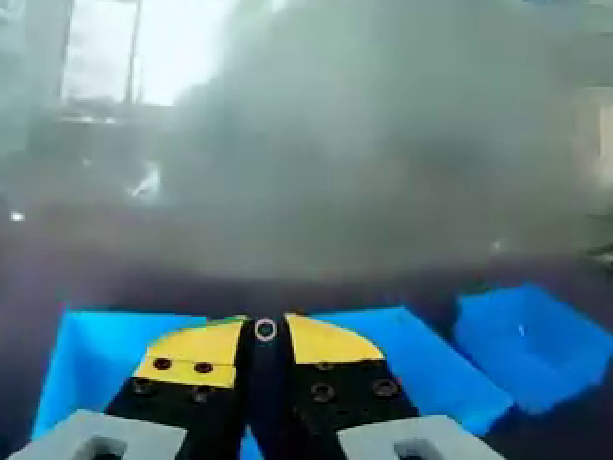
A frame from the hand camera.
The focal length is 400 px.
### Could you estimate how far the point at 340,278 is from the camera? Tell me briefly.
I'd say 60.2 cm.

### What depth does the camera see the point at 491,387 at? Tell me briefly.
Looks like 26.5 cm.

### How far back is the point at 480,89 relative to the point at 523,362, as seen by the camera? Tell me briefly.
Close to 25.2 cm.

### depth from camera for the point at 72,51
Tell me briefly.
It's roughly 41.6 cm from the lens.

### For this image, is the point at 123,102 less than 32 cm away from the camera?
nope

